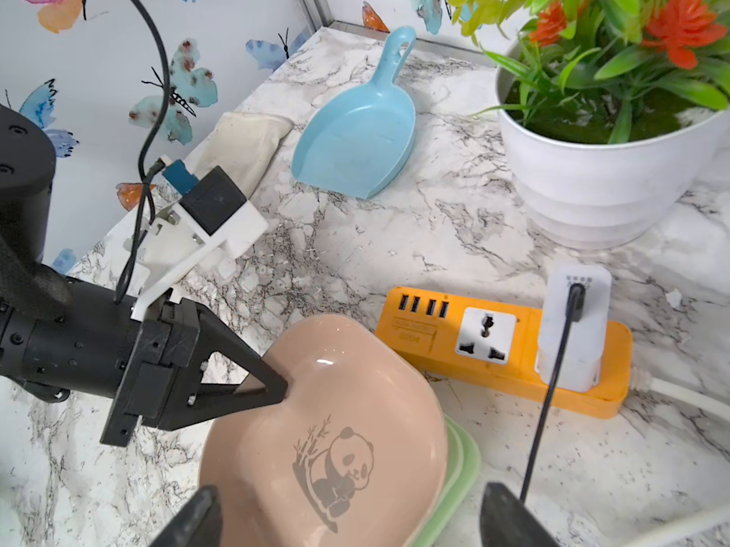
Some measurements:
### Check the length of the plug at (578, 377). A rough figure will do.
About 7 cm

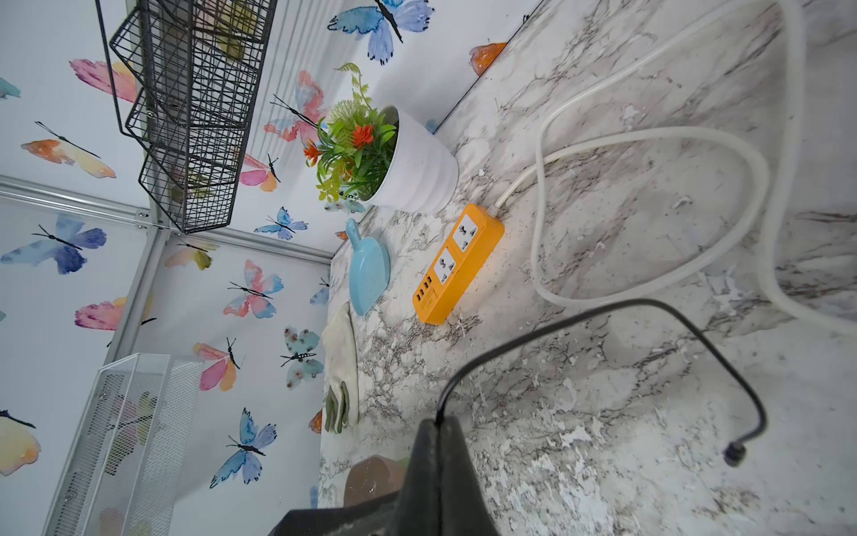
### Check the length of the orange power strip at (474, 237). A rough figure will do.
About 16 cm

